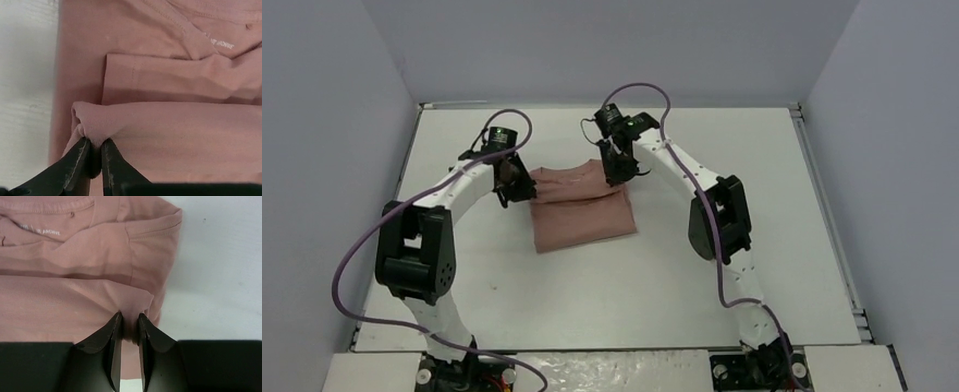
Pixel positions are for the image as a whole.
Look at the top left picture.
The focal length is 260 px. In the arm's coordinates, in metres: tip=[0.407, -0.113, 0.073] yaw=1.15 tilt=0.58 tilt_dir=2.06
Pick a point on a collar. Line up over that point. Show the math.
Collar: pixel (218, 5)
Where the gripper would land: (96, 143)
Error right in the picture ≈ 0.113 m
Error up in the picture ≈ 0.070 m
Picture right, in the arm's axes = (cos(yaw), sin(yaw)) = (cos(1.15), sin(1.15)) = (0.408, 0.913)
Picture up, in the arm's axes = (-sin(yaw), cos(yaw)) = (-0.913, 0.408)
Move = error right × picture right + error up × picture up = 0.113 × (0.408, 0.913) + 0.070 × (-0.913, 0.408) = (-0.018, 0.132) m
New position = tip + move = (0.407, -0.113) + (-0.018, 0.132) = (0.389, 0.019) m
Length of the move = √((-0.018)² + 0.132²) = 0.133 m
Already lined up (within 0.02 m)? 0.133 ≥ 0.02, so no
